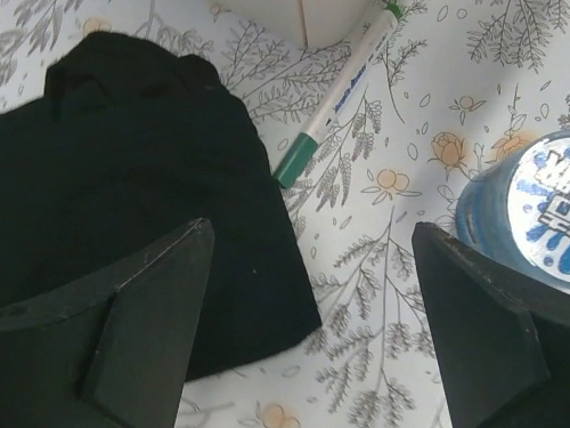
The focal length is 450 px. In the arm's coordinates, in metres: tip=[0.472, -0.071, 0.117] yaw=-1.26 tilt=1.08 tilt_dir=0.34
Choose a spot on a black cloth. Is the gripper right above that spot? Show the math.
Black cloth: pixel (136, 145)
Spot straight below the gripper: (323, 246)
Offset right in the image ≈ -0.093 m
Offset up in the image ≈ 0.049 m
Image right, in the arm's axes = (cos(yaw), sin(yaw)) = (cos(-1.26), sin(-1.26)) = (0.306, -0.952)
Image up, in the arm's axes = (-sin(yaw), cos(yaw)) = (0.952, 0.306)
Move = offset right · image right + offset up · image up = -0.093 · (0.306, -0.952) + 0.049 · (0.952, 0.306) = (0.018, 0.104) m
Target = tip + move = (0.472, -0.071) + (0.018, 0.104) = (0.490, 0.033) m
Distance to move = √(0.018² + 0.104²) = 0.106 m
Lined up (within 0.02 m)? 0.106 ≥ 0.02, so no
